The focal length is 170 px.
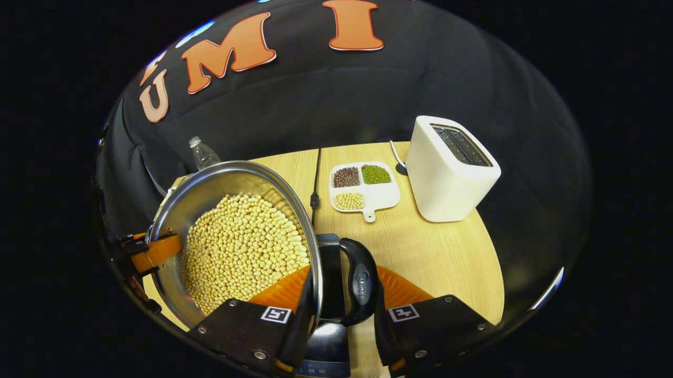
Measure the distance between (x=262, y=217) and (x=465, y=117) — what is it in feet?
2.437

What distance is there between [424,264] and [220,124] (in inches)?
29.09

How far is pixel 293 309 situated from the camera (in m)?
0.071

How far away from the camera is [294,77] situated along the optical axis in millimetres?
360

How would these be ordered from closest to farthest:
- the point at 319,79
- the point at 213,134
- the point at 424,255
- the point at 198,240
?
1. the point at 198,240
2. the point at 424,255
3. the point at 319,79
4. the point at 213,134

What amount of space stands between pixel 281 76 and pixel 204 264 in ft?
1.720

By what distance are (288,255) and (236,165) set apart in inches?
5.00

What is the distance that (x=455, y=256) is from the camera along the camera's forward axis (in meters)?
0.237

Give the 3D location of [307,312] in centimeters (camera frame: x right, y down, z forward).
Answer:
(-1.7, 8.0, 7.4)

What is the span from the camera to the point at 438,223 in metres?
0.288

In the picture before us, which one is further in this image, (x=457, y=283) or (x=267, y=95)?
(x=267, y=95)

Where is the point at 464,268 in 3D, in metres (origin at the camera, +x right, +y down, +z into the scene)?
(0.234, 0.158, 0.214)

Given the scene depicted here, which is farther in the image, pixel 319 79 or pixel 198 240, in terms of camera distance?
pixel 319 79

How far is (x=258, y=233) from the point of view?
172mm

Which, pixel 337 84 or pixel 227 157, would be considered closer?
pixel 337 84

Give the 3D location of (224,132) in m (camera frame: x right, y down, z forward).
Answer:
(-0.415, -0.254, 0.480)

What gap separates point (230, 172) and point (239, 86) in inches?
16.63

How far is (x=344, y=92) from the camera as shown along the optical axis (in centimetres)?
41.3

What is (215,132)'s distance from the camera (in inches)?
18.47

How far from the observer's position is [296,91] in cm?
40.0

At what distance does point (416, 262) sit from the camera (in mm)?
246

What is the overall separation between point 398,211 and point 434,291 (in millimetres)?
192

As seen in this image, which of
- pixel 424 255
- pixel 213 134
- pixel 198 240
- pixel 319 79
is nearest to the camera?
pixel 198 240
